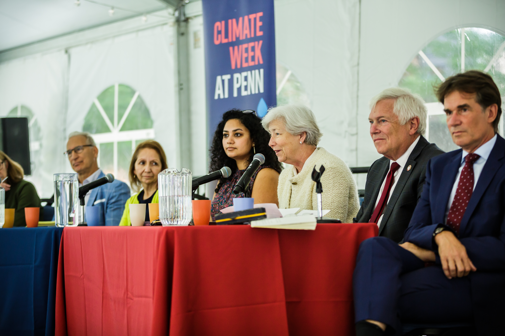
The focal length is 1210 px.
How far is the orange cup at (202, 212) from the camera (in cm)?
420.0
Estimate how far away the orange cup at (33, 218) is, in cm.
468.5
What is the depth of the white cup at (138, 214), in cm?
441.5
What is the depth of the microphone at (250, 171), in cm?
428.6
